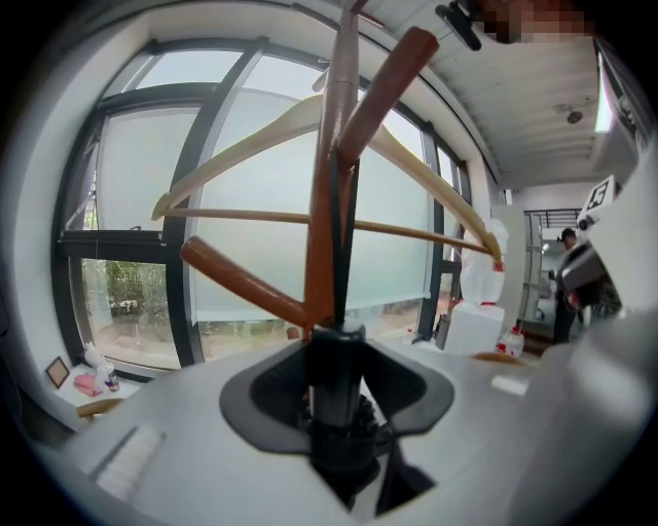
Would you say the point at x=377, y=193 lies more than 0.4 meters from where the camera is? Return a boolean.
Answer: True
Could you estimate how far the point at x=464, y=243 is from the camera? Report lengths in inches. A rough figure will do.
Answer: About 6 inches.
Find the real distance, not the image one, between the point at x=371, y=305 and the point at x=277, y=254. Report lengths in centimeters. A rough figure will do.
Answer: About 68 centimeters.
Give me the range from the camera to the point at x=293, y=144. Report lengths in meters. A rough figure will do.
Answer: About 0.70 meters.
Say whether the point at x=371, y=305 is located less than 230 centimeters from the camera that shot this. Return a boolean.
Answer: True
